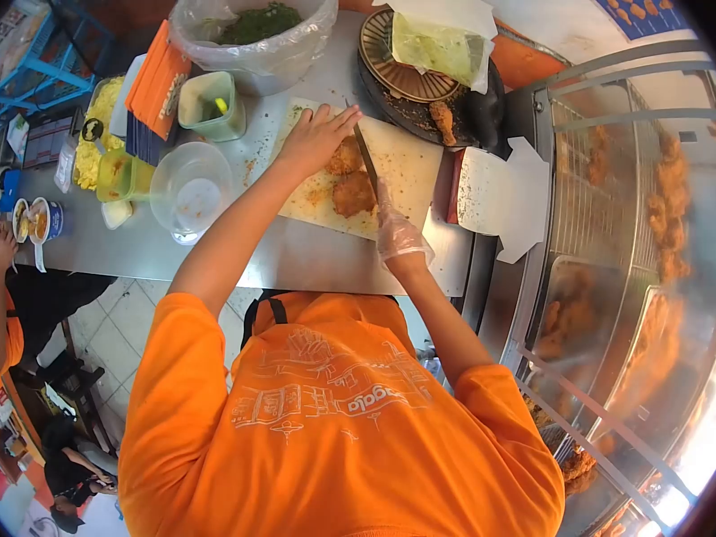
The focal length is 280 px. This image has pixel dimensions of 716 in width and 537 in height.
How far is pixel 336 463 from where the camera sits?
18.2cm

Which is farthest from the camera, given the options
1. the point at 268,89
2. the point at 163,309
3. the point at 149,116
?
the point at 268,89

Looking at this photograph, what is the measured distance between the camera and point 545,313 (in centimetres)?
46.1

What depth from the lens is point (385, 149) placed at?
53.1 cm

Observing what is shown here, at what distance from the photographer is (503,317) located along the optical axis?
558 mm

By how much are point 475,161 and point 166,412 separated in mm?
715

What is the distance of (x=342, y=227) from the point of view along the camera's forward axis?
1.810ft

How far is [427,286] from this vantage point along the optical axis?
43.5 cm

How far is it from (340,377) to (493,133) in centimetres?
55.3

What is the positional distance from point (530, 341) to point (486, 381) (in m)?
0.23

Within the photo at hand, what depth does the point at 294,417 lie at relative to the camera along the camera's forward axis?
0.23m

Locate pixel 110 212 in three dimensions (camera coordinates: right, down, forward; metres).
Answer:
(-0.534, -0.123, 0.407)

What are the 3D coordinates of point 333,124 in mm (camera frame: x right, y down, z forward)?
(-39, -252, 435)

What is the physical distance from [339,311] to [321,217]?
0.19 metres

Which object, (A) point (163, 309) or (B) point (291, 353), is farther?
(B) point (291, 353)

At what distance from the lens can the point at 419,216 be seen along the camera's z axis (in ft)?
1.87

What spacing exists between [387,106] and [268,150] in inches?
9.93

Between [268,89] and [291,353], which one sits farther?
[268,89]

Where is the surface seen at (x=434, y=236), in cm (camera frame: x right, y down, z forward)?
(17.2, -7.1, 60.5)

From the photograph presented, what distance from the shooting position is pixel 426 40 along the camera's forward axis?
0.41 meters

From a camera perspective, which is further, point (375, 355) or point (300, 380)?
point (375, 355)

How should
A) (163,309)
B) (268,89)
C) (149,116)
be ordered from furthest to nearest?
(268,89) → (149,116) → (163,309)

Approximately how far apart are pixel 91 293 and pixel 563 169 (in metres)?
1.98
